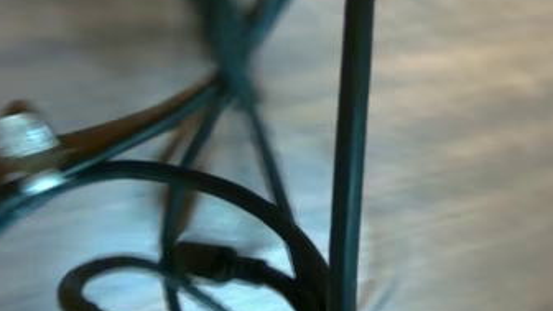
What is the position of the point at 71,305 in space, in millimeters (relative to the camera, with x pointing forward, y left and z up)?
(166, 59, -44)

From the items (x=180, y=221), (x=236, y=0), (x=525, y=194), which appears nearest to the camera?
(x=236, y=0)

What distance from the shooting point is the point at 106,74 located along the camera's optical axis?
0.140m

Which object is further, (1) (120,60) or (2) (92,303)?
(2) (92,303)

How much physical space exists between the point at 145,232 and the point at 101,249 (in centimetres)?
1.3

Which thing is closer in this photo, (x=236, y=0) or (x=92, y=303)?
(x=236, y=0)

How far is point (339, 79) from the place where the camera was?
0.152 m

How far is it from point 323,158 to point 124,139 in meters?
0.055

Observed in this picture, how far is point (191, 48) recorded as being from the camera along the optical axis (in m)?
0.141

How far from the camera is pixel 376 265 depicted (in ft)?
0.611

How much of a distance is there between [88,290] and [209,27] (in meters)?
0.085

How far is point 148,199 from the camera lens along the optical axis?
0.513 ft

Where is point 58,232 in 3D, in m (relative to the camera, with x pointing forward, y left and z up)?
(0.155, 0.058, -0.021)

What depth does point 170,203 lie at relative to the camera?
158 mm

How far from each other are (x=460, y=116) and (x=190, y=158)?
8.4 centimetres

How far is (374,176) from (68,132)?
0.285ft

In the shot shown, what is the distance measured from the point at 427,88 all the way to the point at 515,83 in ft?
0.107

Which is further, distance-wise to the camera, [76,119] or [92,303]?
[92,303]

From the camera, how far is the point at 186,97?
146mm

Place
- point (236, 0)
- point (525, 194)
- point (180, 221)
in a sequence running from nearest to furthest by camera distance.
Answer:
point (236, 0), point (180, 221), point (525, 194)

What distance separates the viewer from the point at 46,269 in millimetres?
159

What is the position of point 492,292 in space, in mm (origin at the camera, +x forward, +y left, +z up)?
(208, -90, -57)

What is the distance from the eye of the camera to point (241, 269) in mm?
171
